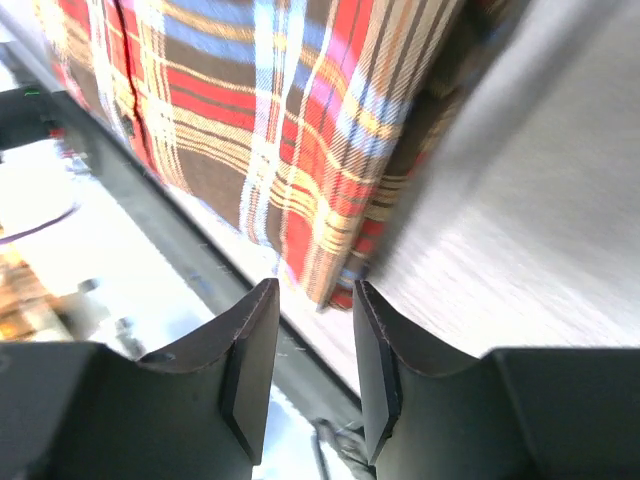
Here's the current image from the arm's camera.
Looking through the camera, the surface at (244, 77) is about 0.155 m away.
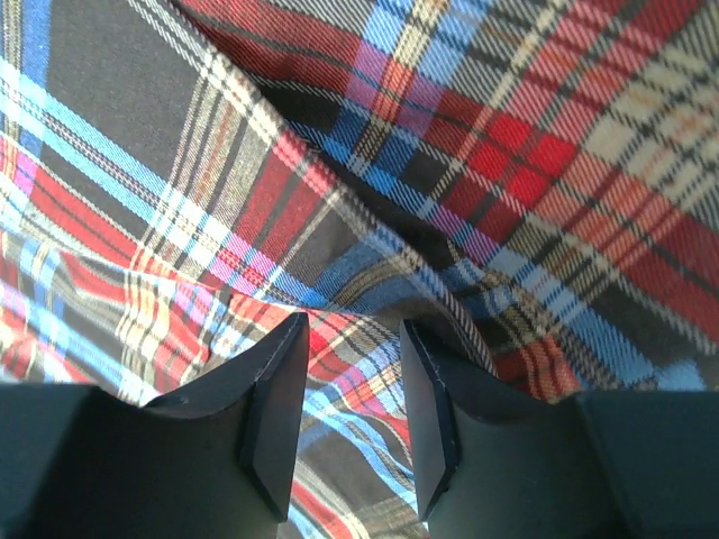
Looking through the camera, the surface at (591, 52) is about 0.092 m away.
